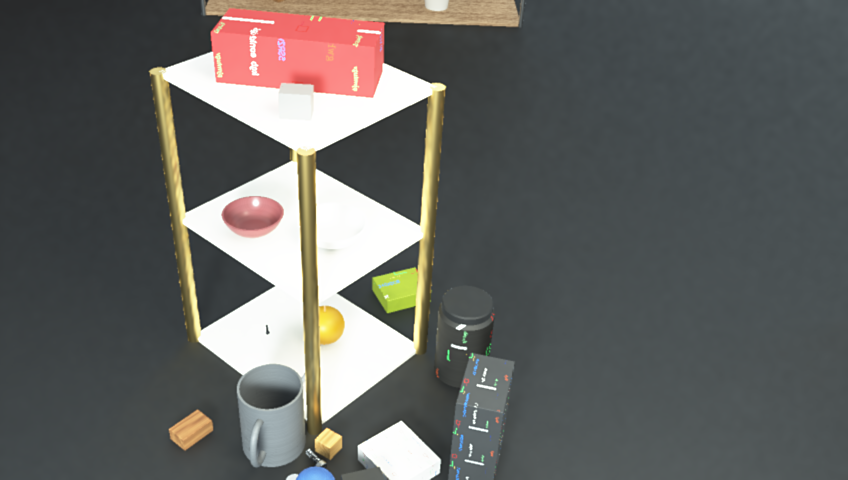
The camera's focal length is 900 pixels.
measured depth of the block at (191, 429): 4.1 ft
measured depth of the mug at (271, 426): 3.9 ft
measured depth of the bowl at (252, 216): 4.2 ft
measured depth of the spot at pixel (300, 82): 3.7 ft
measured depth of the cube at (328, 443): 4.1 ft
